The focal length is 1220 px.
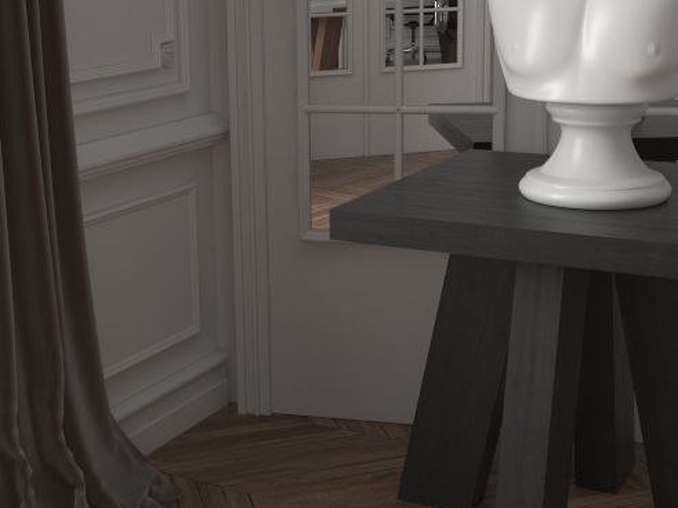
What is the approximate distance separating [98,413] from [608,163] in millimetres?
1211

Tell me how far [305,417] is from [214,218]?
0.59m

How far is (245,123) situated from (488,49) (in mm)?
641

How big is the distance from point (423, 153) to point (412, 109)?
0.39 ft

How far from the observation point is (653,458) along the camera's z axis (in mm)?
2545

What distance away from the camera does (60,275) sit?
245 cm

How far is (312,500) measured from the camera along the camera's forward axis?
284 cm

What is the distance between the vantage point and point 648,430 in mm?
2537

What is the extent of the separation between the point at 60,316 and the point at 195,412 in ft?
2.87

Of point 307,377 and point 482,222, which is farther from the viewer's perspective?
point 307,377

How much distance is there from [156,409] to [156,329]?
0.67ft

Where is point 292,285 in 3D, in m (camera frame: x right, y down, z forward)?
(-0.13, 0.08, 3.24)

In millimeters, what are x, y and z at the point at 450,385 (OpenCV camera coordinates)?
(242, 287, 2714)

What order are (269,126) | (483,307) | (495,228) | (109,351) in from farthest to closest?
(269,126) → (109,351) → (483,307) → (495,228)

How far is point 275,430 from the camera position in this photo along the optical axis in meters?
3.24

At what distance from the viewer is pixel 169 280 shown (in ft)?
10.2

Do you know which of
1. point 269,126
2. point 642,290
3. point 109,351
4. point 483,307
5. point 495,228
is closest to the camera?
point 495,228

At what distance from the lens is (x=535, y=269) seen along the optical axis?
2.34 meters

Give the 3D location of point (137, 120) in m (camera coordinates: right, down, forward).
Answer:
(-0.49, -0.32, 2.93)

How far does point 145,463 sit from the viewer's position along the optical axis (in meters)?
2.83

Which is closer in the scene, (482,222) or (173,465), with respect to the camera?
(482,222)

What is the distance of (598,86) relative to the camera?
2275 mm

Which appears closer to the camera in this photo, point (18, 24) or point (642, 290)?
point (18, 24)
